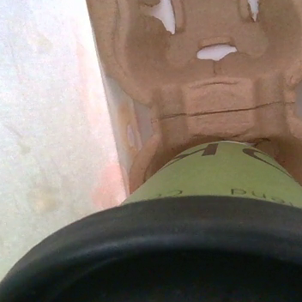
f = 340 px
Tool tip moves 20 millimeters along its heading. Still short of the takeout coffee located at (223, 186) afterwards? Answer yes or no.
No
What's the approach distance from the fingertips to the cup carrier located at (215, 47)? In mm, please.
130
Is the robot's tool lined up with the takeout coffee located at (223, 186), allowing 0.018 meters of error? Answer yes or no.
No
